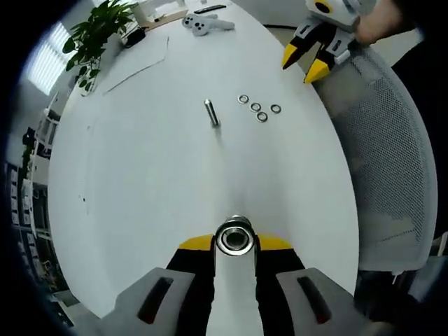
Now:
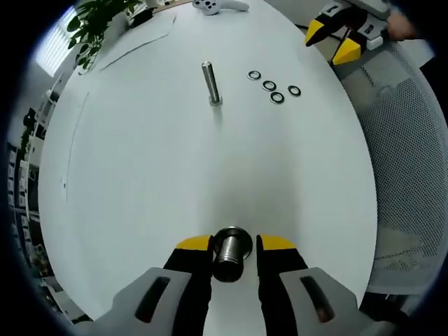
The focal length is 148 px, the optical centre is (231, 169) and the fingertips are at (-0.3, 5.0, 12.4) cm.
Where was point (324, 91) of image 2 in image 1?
[301, 105]
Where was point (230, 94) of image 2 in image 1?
[226, 118]
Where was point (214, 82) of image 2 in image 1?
[214, 113]
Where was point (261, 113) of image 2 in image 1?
[251, 132]
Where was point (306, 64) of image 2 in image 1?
[286, 82]
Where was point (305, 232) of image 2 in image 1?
[298, 229]
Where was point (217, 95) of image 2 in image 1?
[216, 121]
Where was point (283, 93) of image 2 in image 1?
[266, 112]
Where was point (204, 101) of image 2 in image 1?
[205, 124]
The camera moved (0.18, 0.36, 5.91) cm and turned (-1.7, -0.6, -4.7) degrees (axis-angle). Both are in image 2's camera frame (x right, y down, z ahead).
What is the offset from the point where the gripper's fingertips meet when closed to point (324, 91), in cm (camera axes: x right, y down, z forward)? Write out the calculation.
Same point in image 1: (301, 105)
Lens distortion: too large to triangulate
Estimated depth: about 16.6 cm
Right of the camera: about 13.9 cm
Down from the camera: about -11.7 cm
From the fingertips = (right, down, depth) - fingertips = (13.9, -11.7, 16.6) - (-0.3, 5.0, 12.4) = (14.2, -16.7, 4.2) cm
Between the fingers? no
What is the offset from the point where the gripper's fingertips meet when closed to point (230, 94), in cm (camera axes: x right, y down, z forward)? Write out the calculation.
Same point in image 1: (226, 118)
Lens distortion: too large to triangulate
Estimated depth: about 17.1 cm
Right of the camera: about -0.1 cm
Down from the camera: about -9.5 cm
From the fingertips = (right, down, depth) - fingertips = (-0.1, -9.5, 17.1) - (-0.3, 5.0, 12.4) = (0.2, -14.5, 4.7) cm
Between the fingers? no
